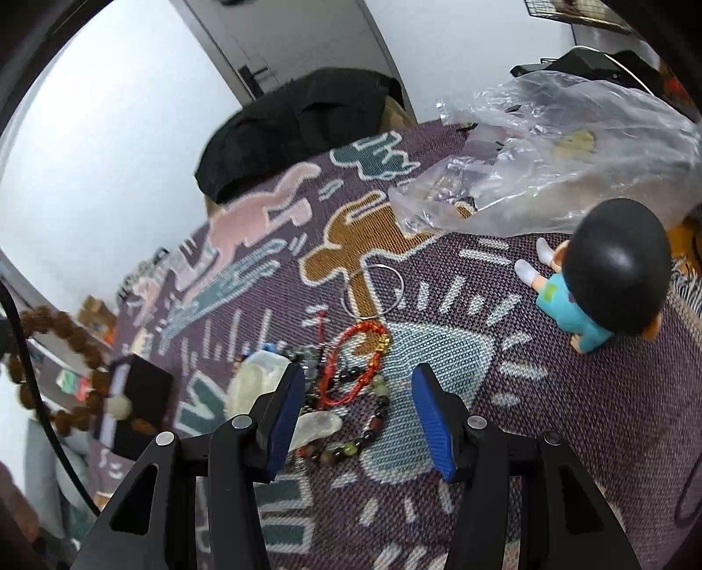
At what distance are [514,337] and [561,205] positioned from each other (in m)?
0.09

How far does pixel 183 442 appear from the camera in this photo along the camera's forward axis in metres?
0.07

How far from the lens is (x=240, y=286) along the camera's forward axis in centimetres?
29.5

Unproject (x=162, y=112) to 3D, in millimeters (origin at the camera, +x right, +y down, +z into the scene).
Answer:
(-1105, -1087, 954)

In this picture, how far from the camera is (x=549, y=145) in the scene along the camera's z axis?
0.13m

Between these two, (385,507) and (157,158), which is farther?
(157,158)

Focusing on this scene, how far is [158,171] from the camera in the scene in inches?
47.10

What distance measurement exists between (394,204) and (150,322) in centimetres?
44.0

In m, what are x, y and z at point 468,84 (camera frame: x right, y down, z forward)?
(0.434, -0.832, 0.715)

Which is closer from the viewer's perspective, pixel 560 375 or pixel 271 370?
pixel 560 375

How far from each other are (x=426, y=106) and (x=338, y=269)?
143.7cm

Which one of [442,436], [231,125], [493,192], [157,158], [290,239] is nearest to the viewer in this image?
[442,436]

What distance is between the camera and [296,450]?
157 millimetres

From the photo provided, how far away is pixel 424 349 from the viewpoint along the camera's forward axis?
0.543 feet

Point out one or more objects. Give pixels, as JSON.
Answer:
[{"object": "brown bead string", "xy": [66, 351]}, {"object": "red cord bracelet", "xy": [351, 364]}]

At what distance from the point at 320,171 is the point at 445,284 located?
26.2 centimetres

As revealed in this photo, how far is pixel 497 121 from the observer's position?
179 millimetres

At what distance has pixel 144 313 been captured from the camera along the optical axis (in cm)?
40.9
